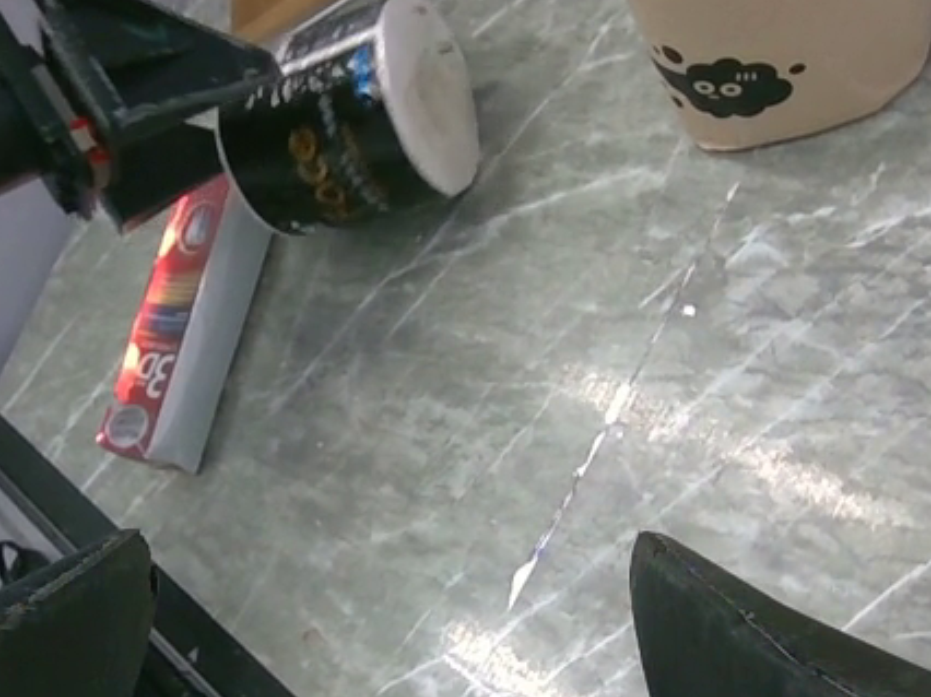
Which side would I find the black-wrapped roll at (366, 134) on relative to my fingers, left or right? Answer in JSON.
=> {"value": "left"}
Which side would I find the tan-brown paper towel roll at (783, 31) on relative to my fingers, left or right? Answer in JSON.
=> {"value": "right"}
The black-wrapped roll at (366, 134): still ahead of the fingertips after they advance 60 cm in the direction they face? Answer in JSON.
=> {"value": false}
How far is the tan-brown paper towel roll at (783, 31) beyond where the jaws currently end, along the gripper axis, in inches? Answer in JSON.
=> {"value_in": 9.0}
